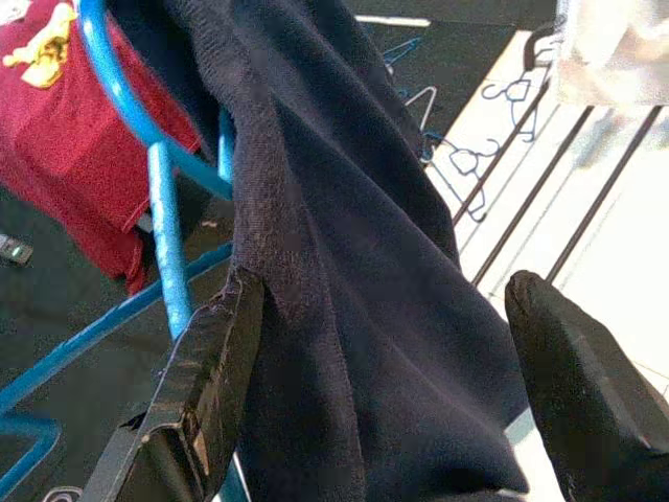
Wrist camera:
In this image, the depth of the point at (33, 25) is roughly 43.6 inches.
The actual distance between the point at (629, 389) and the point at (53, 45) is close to 54.0 inches.
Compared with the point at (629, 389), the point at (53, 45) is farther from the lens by 39.4 inches.
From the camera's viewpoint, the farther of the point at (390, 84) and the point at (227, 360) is the point at (390, 84).
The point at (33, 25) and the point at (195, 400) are 56.6 inches apart.
